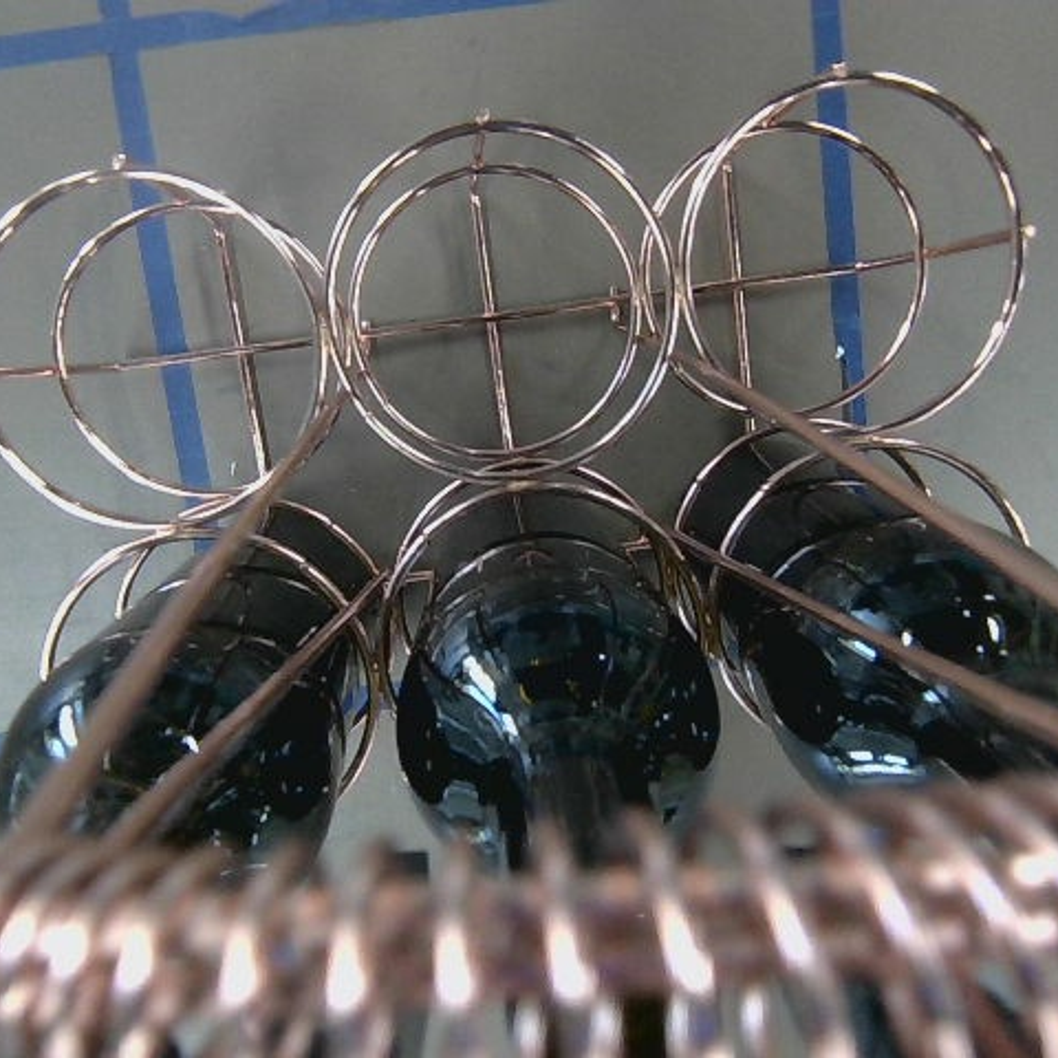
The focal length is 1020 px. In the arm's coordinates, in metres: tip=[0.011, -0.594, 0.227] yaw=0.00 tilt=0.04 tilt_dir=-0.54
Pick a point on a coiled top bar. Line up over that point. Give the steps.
Coiled top bar: at (543, 935)
Going straight down, the gripper lands at: (540, 620)
Offset right in the image ~ -0.011 m
Offset up in the image ~ 0.015 m, ignoring height (the point only appears below the landing spot because of the viewpoint)
Image right, in the arm's axes = (cos(yaw), sin(yaw)) = (cos(0.00), sin(0.00)) = (1.000, 0.000)
Image up, in the arm's axes = (-sin(yaw), cos(yaw)) = (0.000, 1.000)
Move = offset right * image right + offset up * image up = -0.011 * (1.000, 0.000) + 0.015 * (0.000, 1.000) = (-0.011, 0.015) m
Target = tip + move = (0.011, -0.594) + (-0.011, 0.015) = (0.000, -0.579) m
Distance to move = sqrt((-0.011)**2 + 0.015**2) = 0.019 m
Lined up before moving (within 0.02 m)? 0.019 < 0.02, so yes
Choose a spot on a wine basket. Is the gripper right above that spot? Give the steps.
Wine basket: at (483, 303)
Going straight down, the gripper lands at: (540, 620)
Offset right in the image ~ -0.019 m
Offset up in the image ~ 0.115 m
Image right, in the arm's axes = (cos(yaw), sin(yaw)) = (cos(0.00), sin(0.00)) = (1.000, 0.000)
Image up, in the arm's axes = (-sin(yaw), cos(yaw)) = (0.000, 1.000)
Move = offset right * image right + offset up * image up = -0.019 * (1.000, 0.000) + 0.115 * (0.000, 1.000) = (-0.019, 0.115) m
Target = tip + move = (0.011, -0.594) + (-0.019, 0.115) = (-0.008, -0.479) m
Distance to move = sqrt((-0.019)**2 + 0.115**2) = 0.117 m
Lined up (within 0.02 m)? 0.117 >= 0.02, so no
